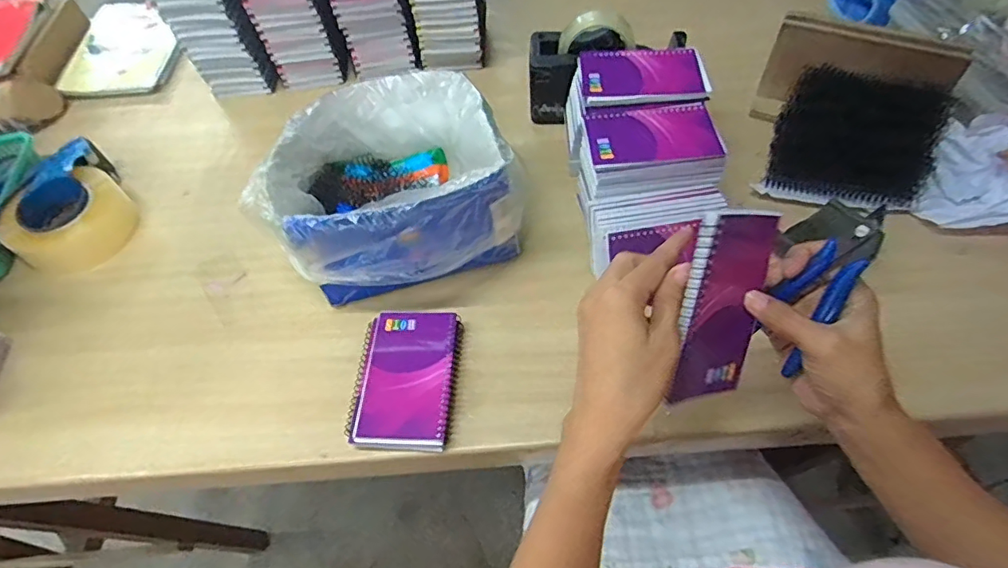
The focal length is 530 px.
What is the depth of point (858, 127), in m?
0.586
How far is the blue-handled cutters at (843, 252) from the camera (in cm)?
35.7
